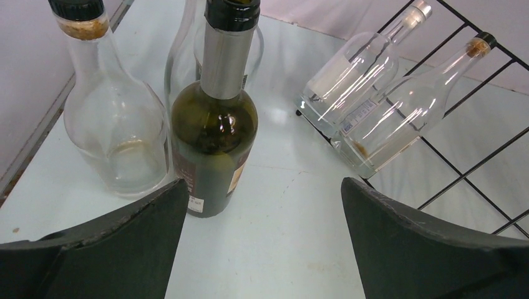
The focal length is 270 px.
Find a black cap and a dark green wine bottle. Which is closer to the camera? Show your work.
Black cap: at (232, 15), depth ≈ 13.5 cm
Dark green wine bottle: at (214, 113), depth ≈ 19.6 cm
Compare the depths: 13.5 < 19.6
Answer: black cap
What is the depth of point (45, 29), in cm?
38.6
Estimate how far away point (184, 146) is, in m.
0.21
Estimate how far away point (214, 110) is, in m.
0.20
